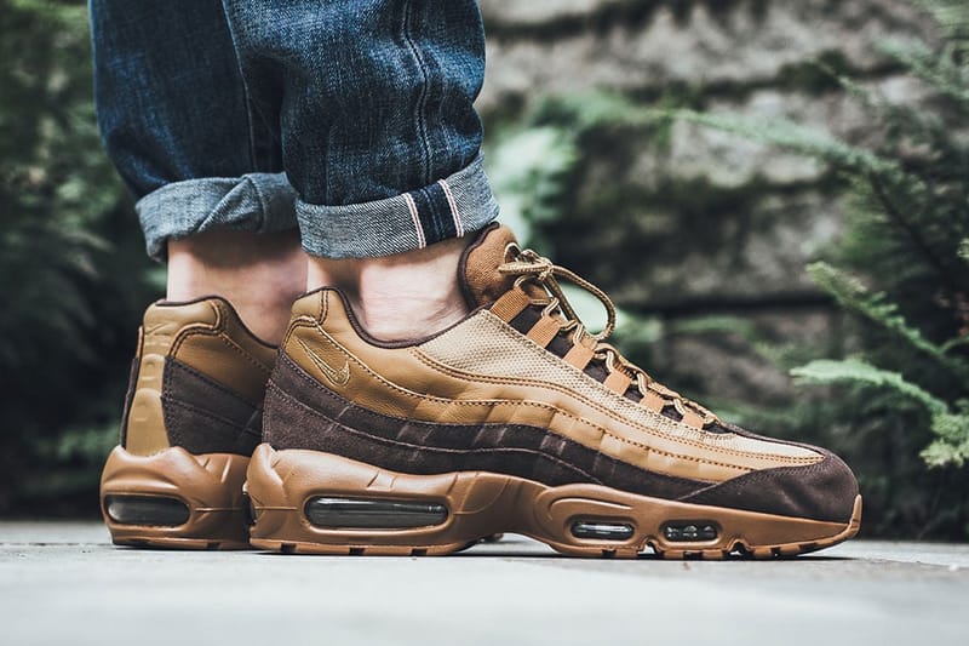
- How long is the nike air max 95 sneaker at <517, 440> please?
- ~29.8 cm
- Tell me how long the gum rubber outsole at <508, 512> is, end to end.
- ~29.9 cm
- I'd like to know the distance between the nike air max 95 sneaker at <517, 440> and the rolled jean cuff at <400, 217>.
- ~12.5 cm
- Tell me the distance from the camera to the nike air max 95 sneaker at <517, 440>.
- ~78.7 cm
